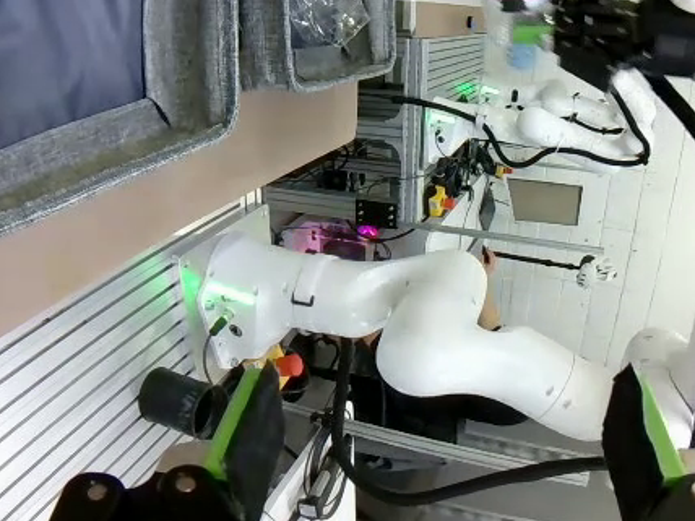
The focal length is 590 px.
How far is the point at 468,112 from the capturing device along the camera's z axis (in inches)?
70.65

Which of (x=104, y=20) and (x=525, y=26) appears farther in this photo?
(x=525, y=26)

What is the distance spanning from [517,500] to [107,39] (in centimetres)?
300.3

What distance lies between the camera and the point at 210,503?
0.318 ft

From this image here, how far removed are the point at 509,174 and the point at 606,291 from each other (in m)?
1.251

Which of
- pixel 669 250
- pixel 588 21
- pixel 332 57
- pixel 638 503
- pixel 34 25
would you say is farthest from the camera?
pixel 669 250

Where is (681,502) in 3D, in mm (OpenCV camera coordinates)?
(57, 44, 86)

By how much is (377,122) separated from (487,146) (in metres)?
0.652

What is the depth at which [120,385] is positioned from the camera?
72.8 centimetres

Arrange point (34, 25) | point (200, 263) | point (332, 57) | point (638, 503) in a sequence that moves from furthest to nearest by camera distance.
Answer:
point (200, 263), point (332, 57), point (34, 25), point (638, 503)

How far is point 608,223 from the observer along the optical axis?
322.1cm

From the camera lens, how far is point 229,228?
89.7 cm

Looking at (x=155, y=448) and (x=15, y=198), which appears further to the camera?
(x=155, y=448)

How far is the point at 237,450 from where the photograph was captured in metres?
0.118

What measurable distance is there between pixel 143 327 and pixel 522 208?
2.330m

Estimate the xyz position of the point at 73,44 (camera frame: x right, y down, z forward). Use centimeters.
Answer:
(-21.4, -16.1, 40.0)

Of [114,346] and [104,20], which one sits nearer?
[104,20]

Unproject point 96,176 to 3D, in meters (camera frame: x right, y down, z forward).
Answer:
(-0.178, -0.057, 0.389)

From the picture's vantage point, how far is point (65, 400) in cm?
63.4

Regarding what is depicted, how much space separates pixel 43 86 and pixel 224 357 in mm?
593

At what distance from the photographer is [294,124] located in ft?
2.492

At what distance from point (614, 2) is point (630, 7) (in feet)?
0.054

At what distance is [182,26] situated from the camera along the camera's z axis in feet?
1.568
